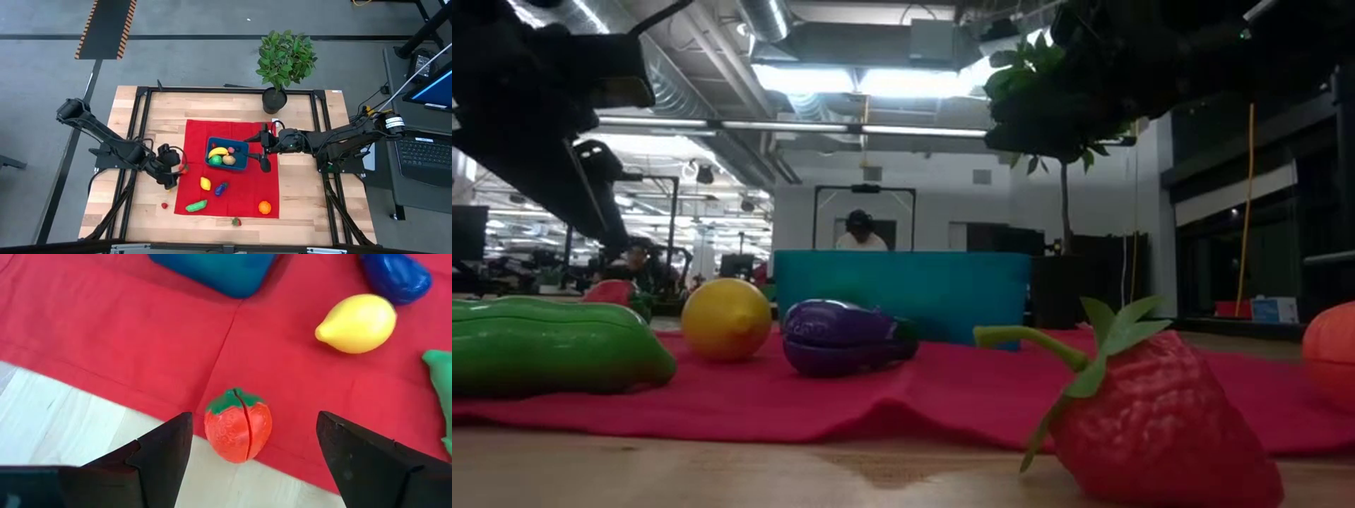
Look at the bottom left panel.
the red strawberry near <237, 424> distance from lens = 127 mm.
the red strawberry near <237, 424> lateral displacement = Left by 5 mm.
